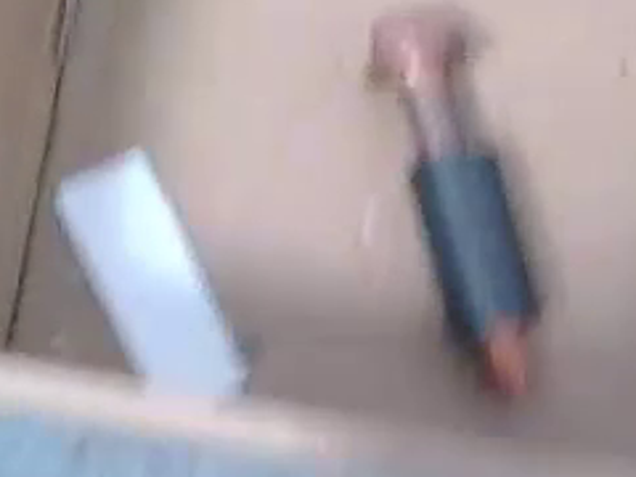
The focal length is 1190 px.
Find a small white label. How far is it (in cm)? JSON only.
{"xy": [149, 271], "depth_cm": 22.9}
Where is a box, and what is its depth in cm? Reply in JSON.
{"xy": [420, 449], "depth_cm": 16.1}
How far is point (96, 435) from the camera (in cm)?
22.7
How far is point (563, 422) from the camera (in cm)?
23.1
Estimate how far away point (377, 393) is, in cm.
23.0
